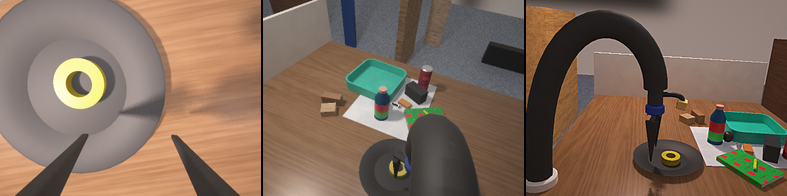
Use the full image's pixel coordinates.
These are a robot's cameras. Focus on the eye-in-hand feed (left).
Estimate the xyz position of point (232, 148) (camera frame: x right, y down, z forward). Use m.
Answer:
(0.151, 0.074, 0.226)

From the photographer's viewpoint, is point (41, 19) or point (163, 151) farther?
point (163, 151)

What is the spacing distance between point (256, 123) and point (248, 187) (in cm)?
10.3

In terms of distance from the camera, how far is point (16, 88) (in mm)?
199

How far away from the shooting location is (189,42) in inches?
7.80

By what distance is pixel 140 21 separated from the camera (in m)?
0.19

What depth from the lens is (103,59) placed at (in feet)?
0.65

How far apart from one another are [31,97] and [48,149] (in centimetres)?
7.4

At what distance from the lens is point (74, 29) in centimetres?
18.7

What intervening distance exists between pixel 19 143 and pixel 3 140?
3.8 cm

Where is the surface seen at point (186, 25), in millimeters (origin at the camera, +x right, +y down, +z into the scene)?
(70, -92, 194)

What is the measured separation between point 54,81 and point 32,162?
0.448 ft

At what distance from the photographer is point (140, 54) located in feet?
0.62

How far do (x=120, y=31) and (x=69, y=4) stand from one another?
6.5 centimetres

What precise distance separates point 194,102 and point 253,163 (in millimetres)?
133

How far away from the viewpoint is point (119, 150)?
0.21 metres

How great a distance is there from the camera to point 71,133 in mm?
215

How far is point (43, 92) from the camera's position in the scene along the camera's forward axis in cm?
20.4

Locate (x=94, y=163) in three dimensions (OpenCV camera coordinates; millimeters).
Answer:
(-50, 91, 212)
